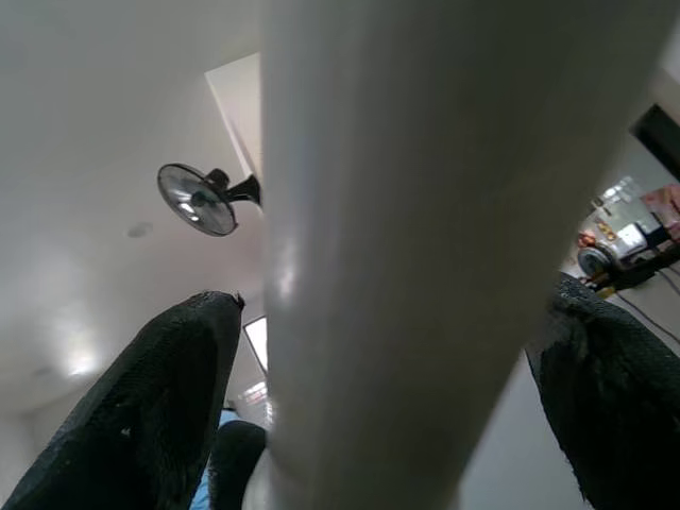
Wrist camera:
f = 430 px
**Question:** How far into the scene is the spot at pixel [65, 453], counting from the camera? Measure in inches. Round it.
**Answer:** Approximately 2 in

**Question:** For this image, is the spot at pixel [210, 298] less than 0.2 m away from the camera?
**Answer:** Yep

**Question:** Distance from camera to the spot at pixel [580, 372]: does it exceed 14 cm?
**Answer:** Nope

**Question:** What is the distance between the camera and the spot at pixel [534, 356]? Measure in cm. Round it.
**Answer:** Approximately 9 cm

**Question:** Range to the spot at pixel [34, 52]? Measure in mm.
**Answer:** Approximately 816 mm

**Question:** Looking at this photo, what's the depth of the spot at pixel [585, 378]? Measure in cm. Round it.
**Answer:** Approximately 7 cm

